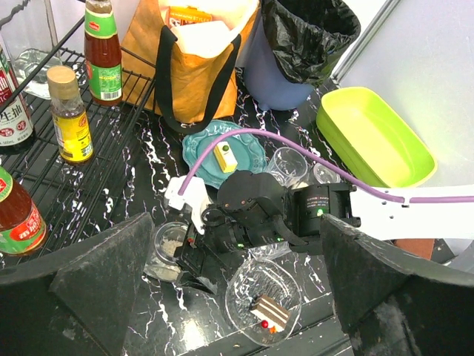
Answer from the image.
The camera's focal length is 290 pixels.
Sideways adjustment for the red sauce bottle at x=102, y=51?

198mm to the left

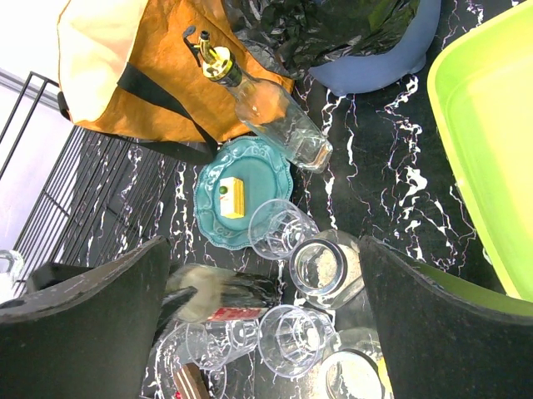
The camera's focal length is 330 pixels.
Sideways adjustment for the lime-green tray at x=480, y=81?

283mm to the right

